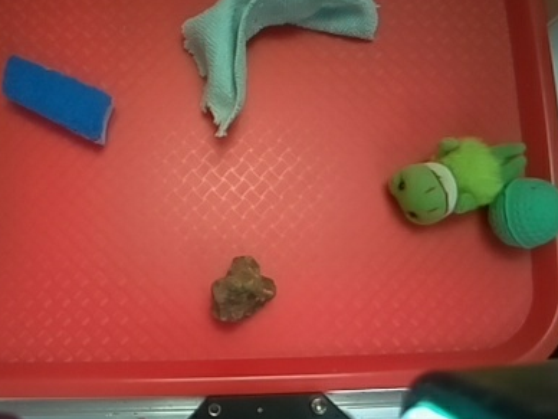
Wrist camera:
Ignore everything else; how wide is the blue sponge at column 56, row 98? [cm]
Around 2.7 cm
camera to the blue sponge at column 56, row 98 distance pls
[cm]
Around 26.6 cm
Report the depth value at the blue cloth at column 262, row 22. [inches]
Around 10.6 in
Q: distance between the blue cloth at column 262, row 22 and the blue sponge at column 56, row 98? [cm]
Around 12.6 cm
